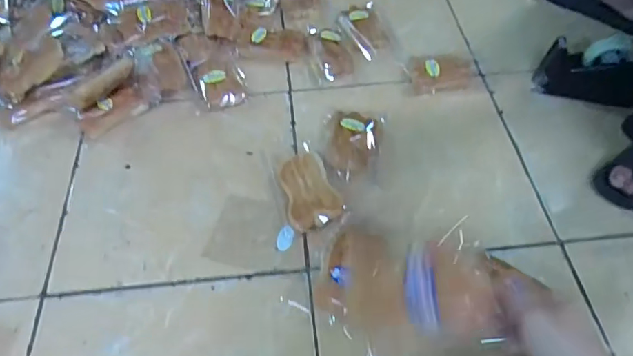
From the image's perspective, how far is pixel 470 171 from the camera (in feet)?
2.837

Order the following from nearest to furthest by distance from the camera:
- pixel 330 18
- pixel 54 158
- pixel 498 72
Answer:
1. pixel 54 158
2. pixel 498 72
3. pixel 330 18

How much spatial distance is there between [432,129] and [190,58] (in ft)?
1.765

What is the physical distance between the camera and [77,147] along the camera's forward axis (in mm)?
935

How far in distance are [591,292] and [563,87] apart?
0.437 meters

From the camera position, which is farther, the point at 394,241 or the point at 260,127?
the point at 260,127

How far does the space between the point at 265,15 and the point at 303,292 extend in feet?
2.219

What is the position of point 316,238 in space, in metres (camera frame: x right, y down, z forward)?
(0.001, 0.097, 0.780)

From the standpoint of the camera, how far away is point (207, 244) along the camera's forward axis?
2.600ft

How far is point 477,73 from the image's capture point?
41.27 inches

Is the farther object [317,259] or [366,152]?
[366,152]

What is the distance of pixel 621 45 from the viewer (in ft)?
3.092

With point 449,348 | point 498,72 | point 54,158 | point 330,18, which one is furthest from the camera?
point 330,18

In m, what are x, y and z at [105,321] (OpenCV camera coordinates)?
(-0.312, 0.212, 0.716)

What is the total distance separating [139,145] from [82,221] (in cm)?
18.1

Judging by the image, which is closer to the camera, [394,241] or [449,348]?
[449,348]

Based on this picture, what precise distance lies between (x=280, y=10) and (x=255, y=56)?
0.196 m

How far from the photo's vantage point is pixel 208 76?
3.236 feet

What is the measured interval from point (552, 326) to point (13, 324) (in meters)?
0.713

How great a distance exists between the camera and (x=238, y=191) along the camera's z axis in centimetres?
85.0

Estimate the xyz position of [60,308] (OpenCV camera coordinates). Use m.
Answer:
(-0.386, 0.196, 0.730)

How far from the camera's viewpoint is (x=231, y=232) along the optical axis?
0.804 meters

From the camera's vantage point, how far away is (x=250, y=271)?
2.499ft
